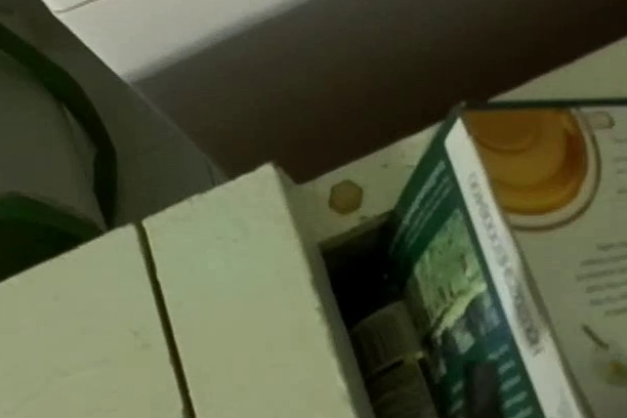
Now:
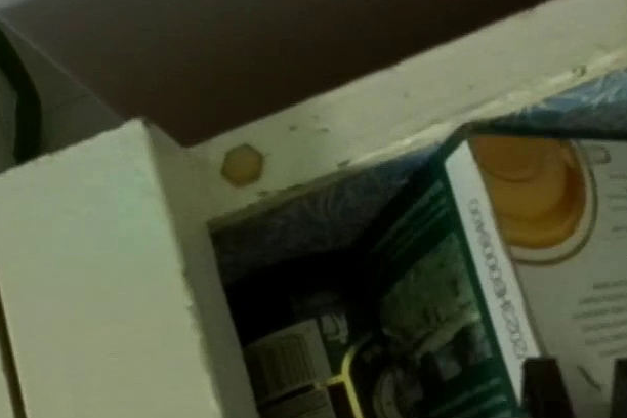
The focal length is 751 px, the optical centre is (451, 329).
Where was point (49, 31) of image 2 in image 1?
[168, 96]
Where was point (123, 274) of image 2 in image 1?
[263, 284]
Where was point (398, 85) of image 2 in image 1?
hidden
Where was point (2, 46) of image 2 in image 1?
[84, 107]
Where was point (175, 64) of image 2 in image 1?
[264, 117]
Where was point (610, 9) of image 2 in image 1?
out of view
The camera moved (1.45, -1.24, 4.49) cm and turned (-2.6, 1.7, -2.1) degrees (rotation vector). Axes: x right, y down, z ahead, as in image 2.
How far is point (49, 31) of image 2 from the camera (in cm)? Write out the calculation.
Same point in image 1: (168, 96)
Lens distortion: small
Corrected for the turn = (168, 96) rotated by (2.6, -1.7, 2.1) degrees = (147, 44)
Parallax in x = 147 - 49 = 98 px
Pixels from centre = 147 - 451 = -304 px
Depth = (focal length * move right - pixels from centre * move ahead) / parallax = (751 * 1.45 - (-304) * 4.49) / 98 = (1088.95 - (-1364.96)) / 98 = 2453.91 / 98 = 25.0 cm
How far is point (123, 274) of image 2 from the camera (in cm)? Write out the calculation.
Same point in image 1: (263, 284)
Lens distortion: small
Corrected for the turn = (263, 284) rotated by (2.6, -1.7, 2.1) degrees = (241, 242)
Parallax in x = 241 - 123 = 118 px
Pixels from centre = 241 - 451 = -210 px
Depth = (focal length * move right - pixels from centre * move ahead) / parallax = (751 * 1.45 - (-210) * 4.49) / 118 = (1088.95 - (-942.9)) / 118 = 2031.85 / 118 = 17.2 cm
